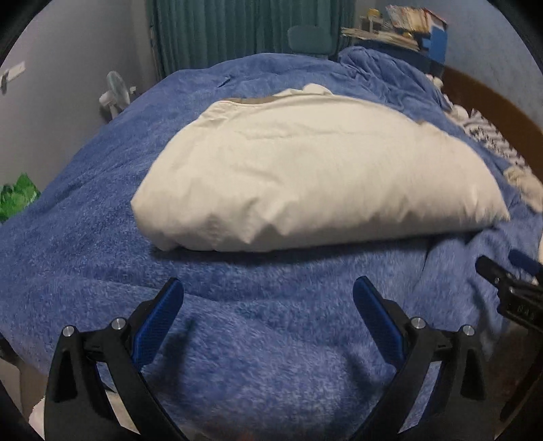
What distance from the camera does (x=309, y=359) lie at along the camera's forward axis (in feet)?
0.340

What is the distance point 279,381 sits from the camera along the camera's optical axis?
8.5cm

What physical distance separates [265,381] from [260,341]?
3.0 centimetres

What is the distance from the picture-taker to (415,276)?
0.167m

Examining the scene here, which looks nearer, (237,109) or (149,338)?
(149,338)

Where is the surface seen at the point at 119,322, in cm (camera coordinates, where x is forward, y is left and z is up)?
(6.1, 6.1, -4.0)

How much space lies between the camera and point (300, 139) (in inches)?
7.46

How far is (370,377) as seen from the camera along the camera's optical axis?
3.62 inches

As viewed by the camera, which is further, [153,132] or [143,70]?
[143,70]

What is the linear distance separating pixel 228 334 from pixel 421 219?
0.632 feet

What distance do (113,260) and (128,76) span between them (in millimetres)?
2440

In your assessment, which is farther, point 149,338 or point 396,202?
point 396,202

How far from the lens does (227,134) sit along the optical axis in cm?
21.8

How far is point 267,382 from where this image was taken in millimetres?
83

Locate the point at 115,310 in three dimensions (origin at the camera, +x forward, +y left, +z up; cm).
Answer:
(10.7, 10.9, -6.2)

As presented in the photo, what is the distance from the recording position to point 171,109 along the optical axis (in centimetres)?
49.2

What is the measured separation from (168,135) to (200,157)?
291 millimetres
